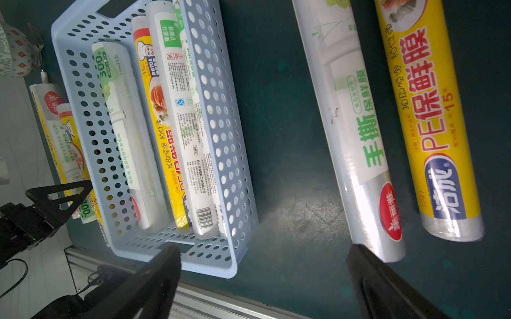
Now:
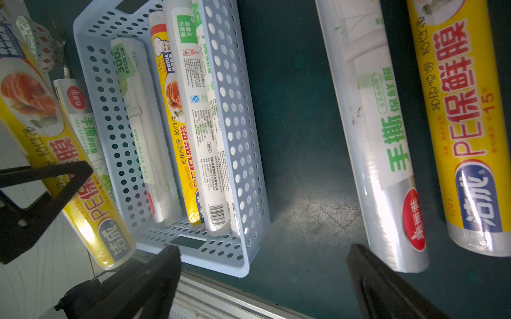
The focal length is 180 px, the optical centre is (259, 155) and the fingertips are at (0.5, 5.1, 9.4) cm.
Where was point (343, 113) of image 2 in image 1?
[323, 114]
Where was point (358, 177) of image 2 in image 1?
[339, 174]
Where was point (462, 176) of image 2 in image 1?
[430, 169]
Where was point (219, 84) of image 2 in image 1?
[203, 88]
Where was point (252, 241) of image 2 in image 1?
[239, 242]
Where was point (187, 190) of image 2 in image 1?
[174, 194]
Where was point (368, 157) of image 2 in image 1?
[347, 154]
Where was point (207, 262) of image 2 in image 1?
[195, 265]
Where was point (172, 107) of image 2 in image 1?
[157, 111]
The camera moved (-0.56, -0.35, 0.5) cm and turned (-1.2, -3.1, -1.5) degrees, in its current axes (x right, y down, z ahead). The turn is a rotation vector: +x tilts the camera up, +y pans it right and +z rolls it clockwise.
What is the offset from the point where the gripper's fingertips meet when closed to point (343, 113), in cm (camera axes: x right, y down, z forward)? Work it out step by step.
Match in image 1: (323, 114)
Lens distortion: small
With the camera's turn undone = (323, 114) rotated by (1.2, 3.1, 1.5) degrees = (336, 111)
Shift in x = 336 - 343 = -7 px, too small to triangulate
Depth ≈ 17.0 cm
Right of the camera ≈ 7.9 cm
Down from the camera ≈ -3.7 cm
Offset = (right, down, depth) - fingertips = (7.9, -3.7, 17.0) - (0.5, 5.1, 9.4) = (7.4, -8.8, 7.6) cm
If I closed now, would that point be between the fingertips? no
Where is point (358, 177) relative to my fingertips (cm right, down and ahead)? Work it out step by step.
Match in image 1: (339, 174)
Lens distortion: small
With the camera's turn undone = (339, 174) rotated by (1.2, 3.1, 1.5) degrees = (350, 173)
Shift in x = 350 - 358 = -8 px, too small to triangulate
Depth ≈ 17.5 cm
Right of the camera = (x - centre x) * depth / focal length = (358 - 259) * 17.5 / 180 = 9.6 cm
Down from the camera = (y - centre y) * depth / focal length = (177 - 155) * 17.5 / 180 = 2.1 cm
Offset = (right, down, depth) - fingertips = (9.6, 2.1, 17.5) - (0.5, 5.1, 9.4) = (9.1, -3.0, 8.1) cm
If I closed now, would that point be between the fingertips? no
